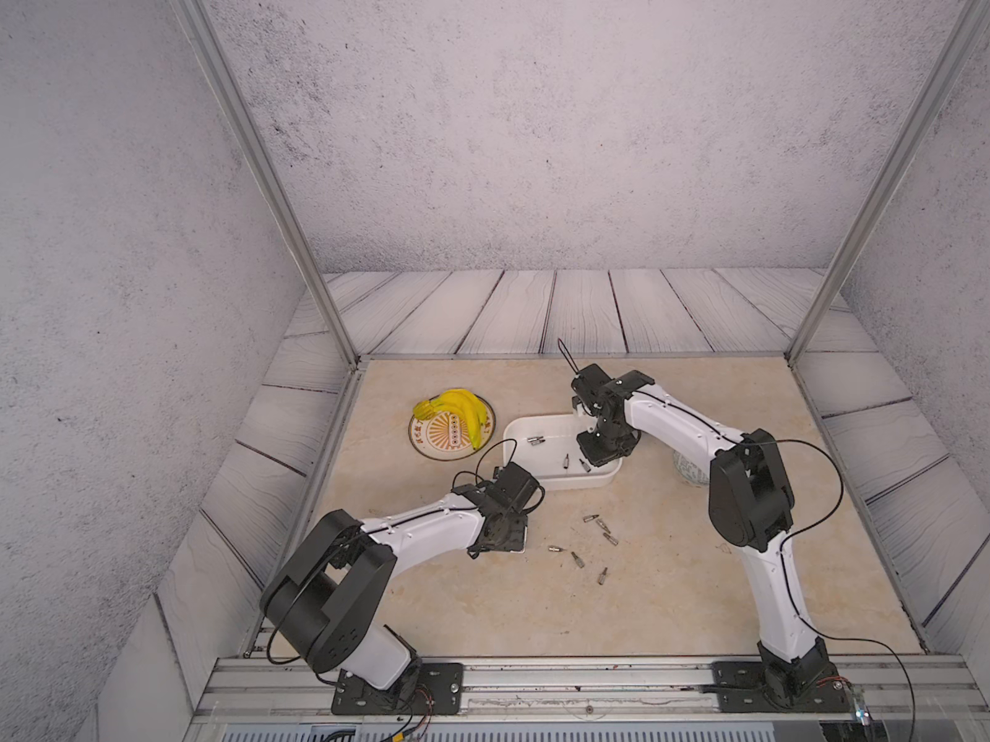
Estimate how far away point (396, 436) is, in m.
1.07
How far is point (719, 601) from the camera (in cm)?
83.4
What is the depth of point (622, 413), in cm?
72.3
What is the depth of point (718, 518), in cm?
59.6
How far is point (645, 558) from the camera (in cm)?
89.0
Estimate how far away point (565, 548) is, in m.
0.90
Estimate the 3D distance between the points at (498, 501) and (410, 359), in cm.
64.8
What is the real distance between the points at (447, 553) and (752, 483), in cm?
40.2
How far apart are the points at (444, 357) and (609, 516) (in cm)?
61.2
